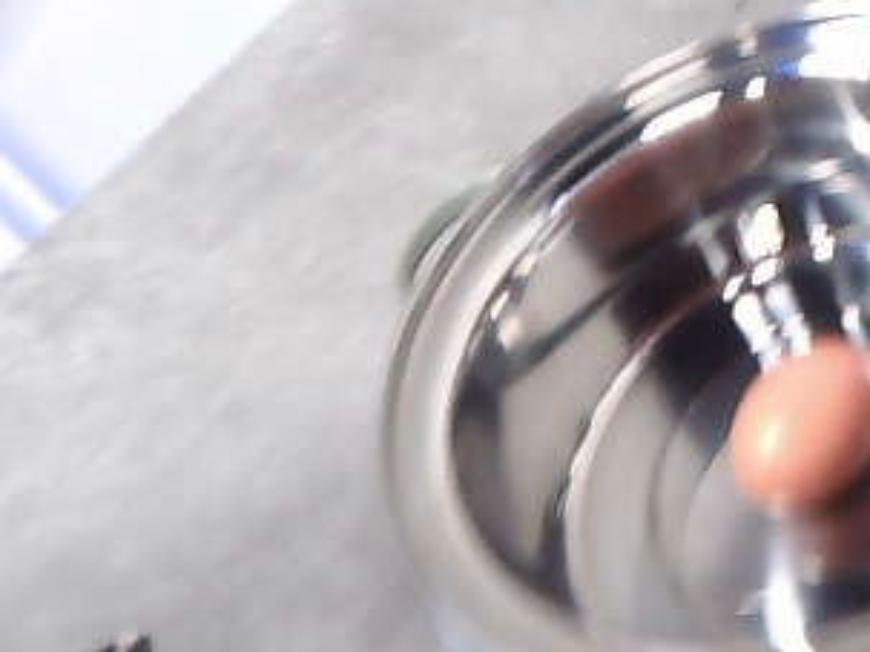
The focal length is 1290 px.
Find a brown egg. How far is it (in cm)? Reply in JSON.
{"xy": [811, 417], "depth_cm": 38.7}
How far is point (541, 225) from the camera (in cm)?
43.3
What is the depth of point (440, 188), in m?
0.69
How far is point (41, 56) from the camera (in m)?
1.40
